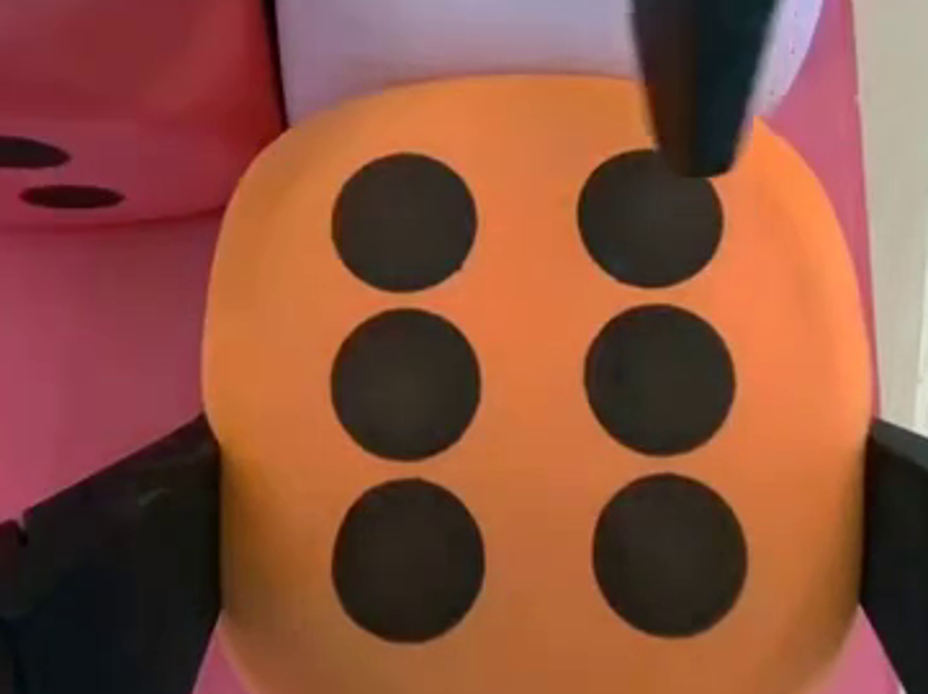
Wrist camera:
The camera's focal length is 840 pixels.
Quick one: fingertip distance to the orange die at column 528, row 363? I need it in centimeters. 1.4 centimeters.
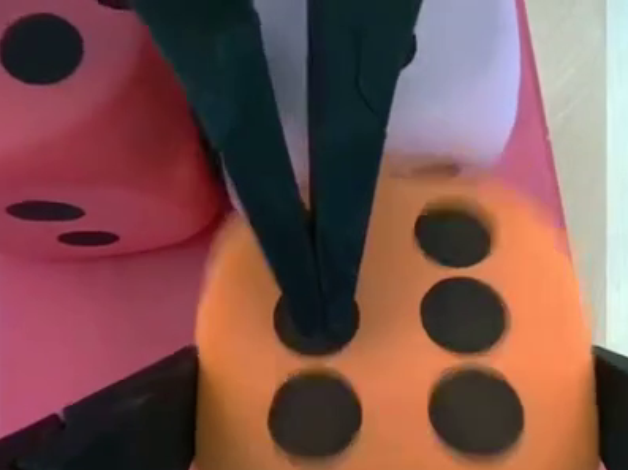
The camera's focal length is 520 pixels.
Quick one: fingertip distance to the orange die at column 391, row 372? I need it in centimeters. 1.2 centimeters.
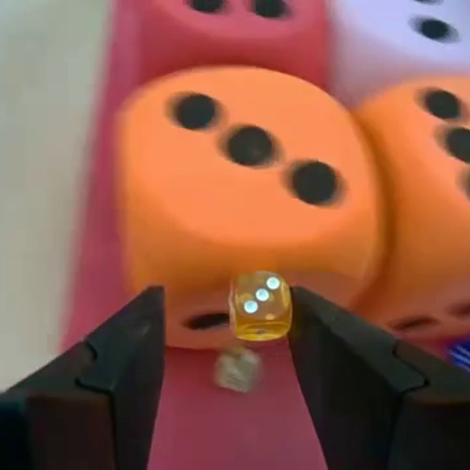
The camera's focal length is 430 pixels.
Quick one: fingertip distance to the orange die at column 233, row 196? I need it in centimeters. 3.0 centimeters.
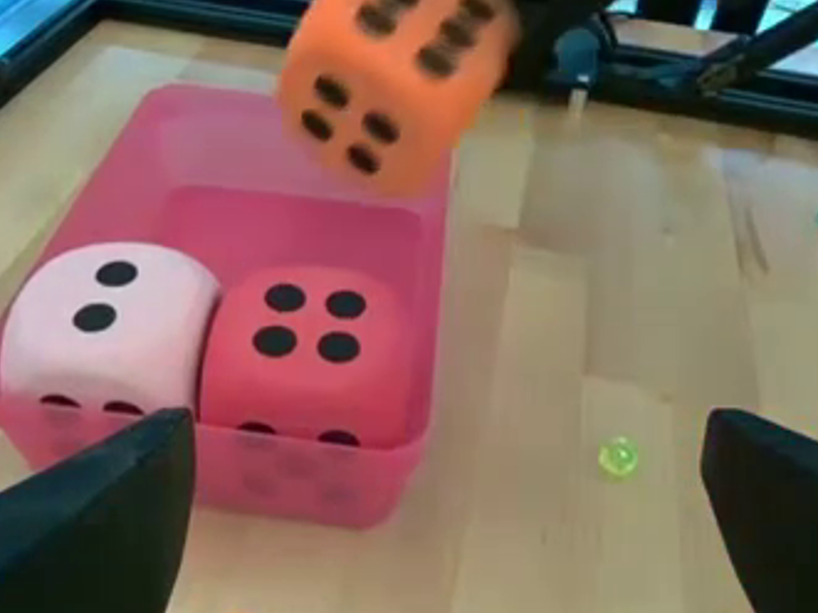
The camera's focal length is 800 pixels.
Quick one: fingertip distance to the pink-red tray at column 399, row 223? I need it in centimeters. 39.7 centimeters.
